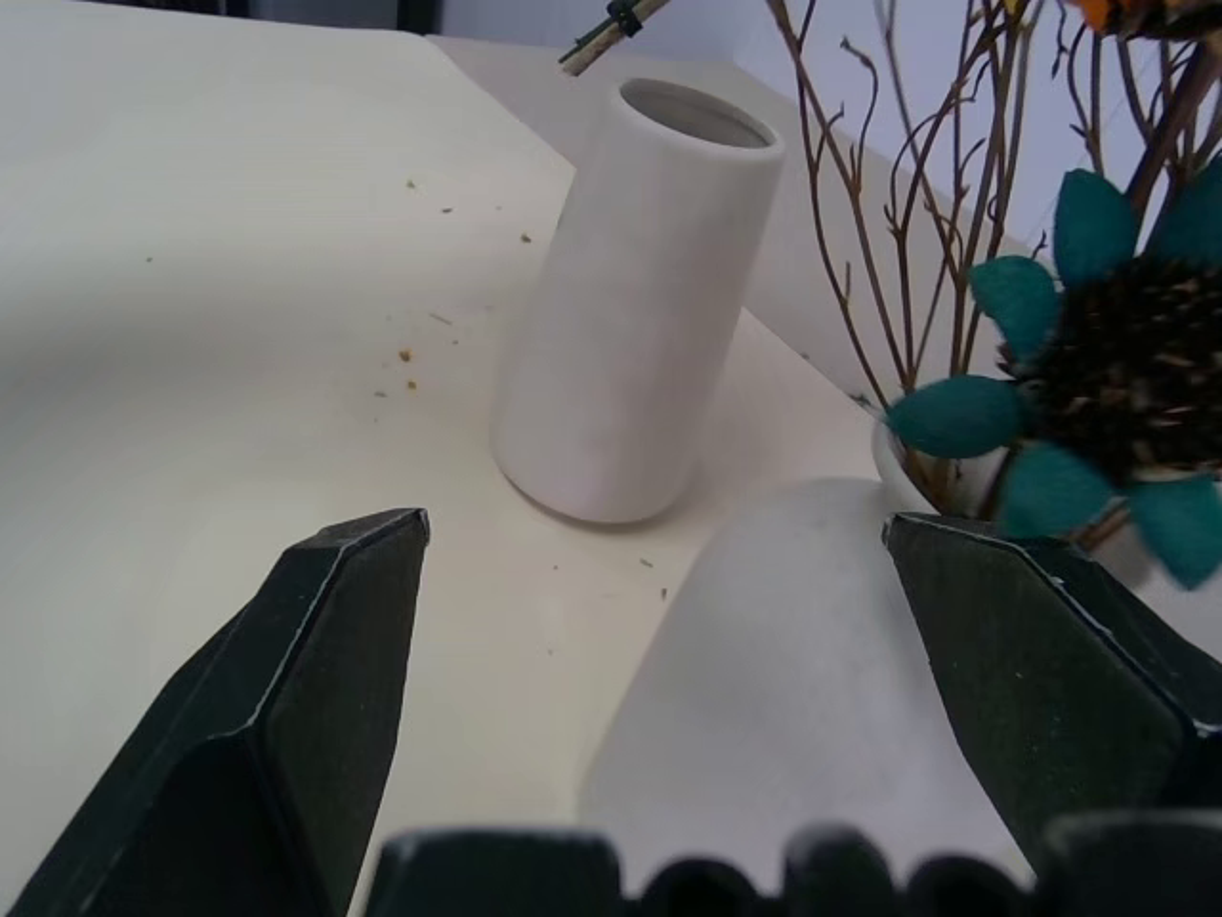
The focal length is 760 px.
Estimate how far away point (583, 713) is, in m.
0.229
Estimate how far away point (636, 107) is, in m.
0.229
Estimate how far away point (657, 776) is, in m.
0.171
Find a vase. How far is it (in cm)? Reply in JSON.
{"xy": [625, 329], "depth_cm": 24.1}
